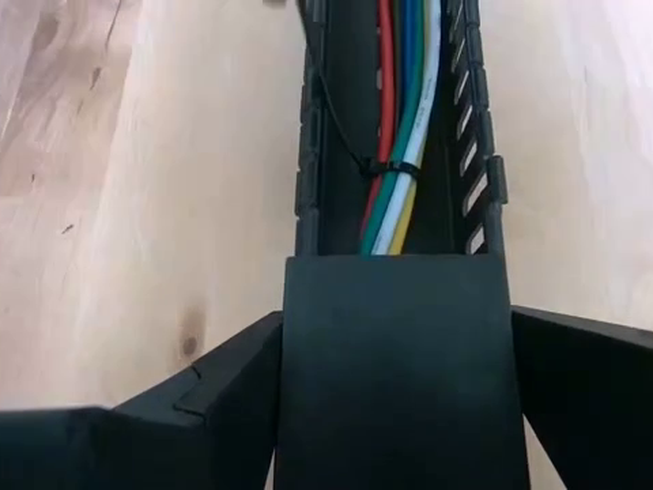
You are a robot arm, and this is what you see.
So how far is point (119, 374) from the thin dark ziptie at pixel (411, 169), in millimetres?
113 millimetres
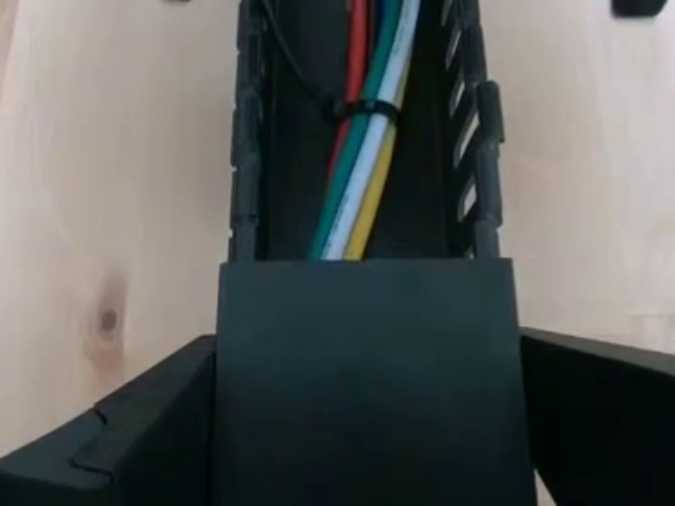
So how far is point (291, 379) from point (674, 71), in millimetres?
159 millimetres
